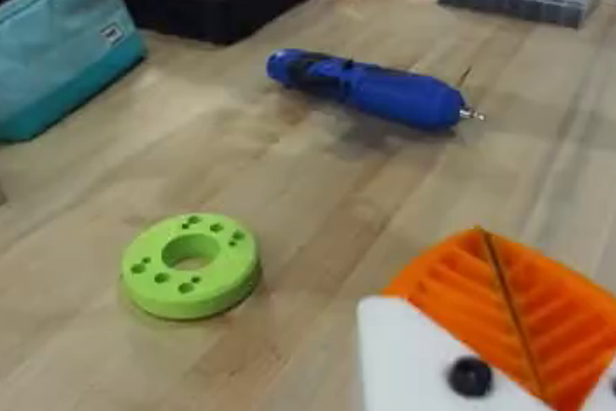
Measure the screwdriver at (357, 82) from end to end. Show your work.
Physical size ≈ 21.6 cm
Edge pixels: (270, 57), (480, 119)
Size in the image = √((480 - 270)² + (119 - 57)²) = 219 px
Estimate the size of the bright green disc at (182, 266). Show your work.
Physical size ≈ 8.8 cm
Edge pixels: (122, 266), (259, 266)
Size in the image = 259 - 122 = 137 px
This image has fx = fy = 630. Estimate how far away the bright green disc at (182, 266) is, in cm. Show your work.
Depth = focal length · physical size / size in the image = 630 · 8.8 / 137 = 40.5 cm
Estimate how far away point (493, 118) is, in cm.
59.7
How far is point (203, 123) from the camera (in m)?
0.595
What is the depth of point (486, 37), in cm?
75.5
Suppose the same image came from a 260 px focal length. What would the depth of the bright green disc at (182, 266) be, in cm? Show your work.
Depth = focal length · physical size / size in the image = 260 · 8.8 / 137 = 16.7 cm
